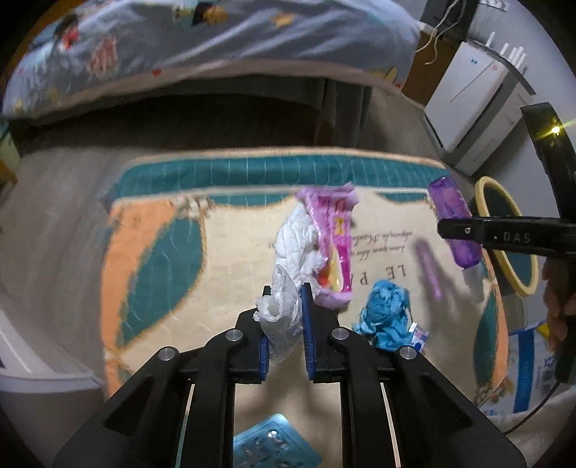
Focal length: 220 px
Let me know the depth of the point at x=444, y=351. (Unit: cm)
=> 18.0 centimetres.
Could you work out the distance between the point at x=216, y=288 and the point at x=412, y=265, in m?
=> 0.209 metres.
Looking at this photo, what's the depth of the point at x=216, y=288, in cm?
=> 18.2 centimetres.
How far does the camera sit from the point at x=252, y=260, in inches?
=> 7.8 inches.
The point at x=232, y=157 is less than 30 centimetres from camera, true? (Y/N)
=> Y.
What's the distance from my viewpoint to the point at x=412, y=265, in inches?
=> 8.8 inches.
